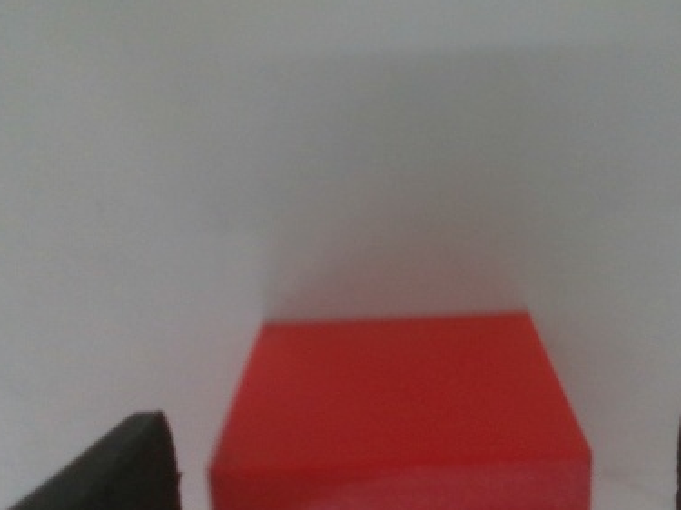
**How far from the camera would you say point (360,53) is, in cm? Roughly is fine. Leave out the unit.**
14

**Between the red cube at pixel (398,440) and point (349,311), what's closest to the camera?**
red cube at pixel (398,440)

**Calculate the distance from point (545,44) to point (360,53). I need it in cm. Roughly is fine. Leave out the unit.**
3

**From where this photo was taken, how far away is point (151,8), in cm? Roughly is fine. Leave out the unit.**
14

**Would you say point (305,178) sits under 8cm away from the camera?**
No

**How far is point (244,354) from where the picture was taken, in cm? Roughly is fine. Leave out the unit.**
16

